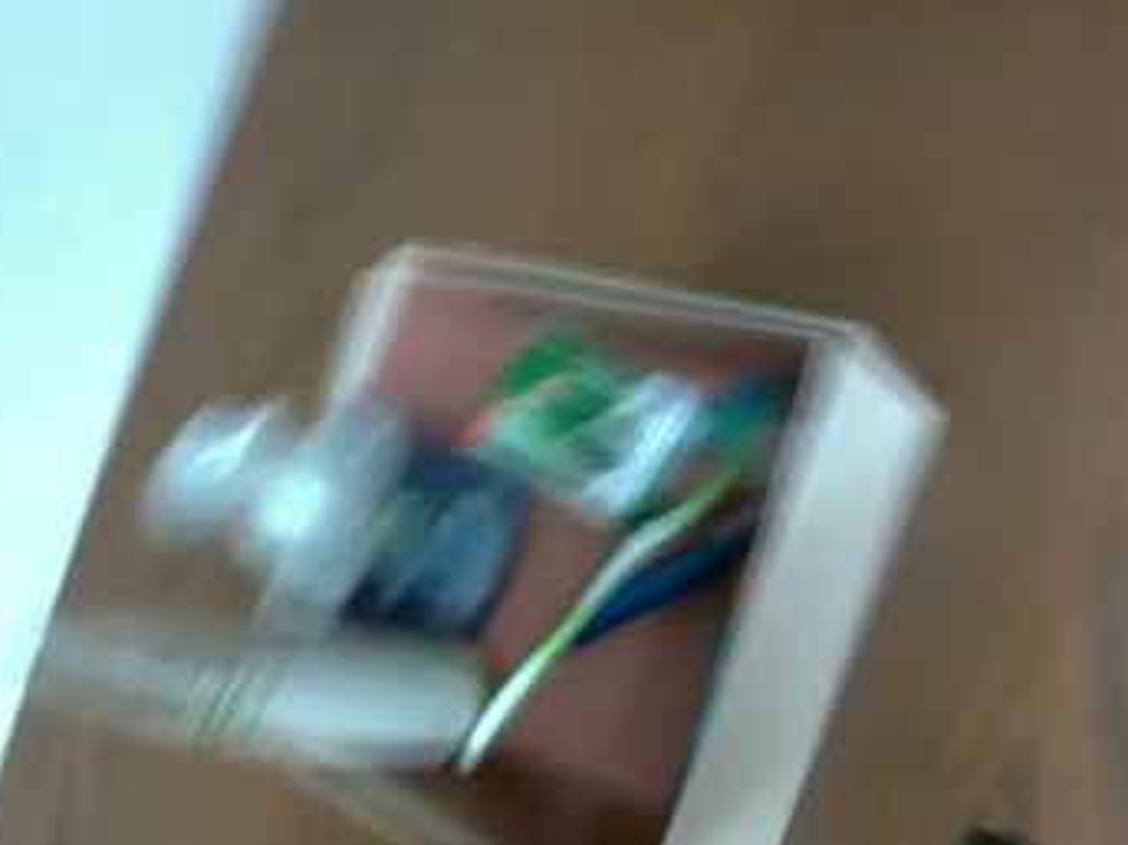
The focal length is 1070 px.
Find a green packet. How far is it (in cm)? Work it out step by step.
Location: (590, 425)
Edges: (553, 494), (624, 364)
Apparent size = √((624 − 553)² + (494 − 364)²) = 148 px
Real size ≈ 5.8 cm
Distance = focal length × real size ÷ apparent size = 1070 × 5.8 ÷ 148 = 41.9 cm
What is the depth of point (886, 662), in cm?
36.2
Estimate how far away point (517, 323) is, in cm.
46.7
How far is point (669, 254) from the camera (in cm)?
44.6
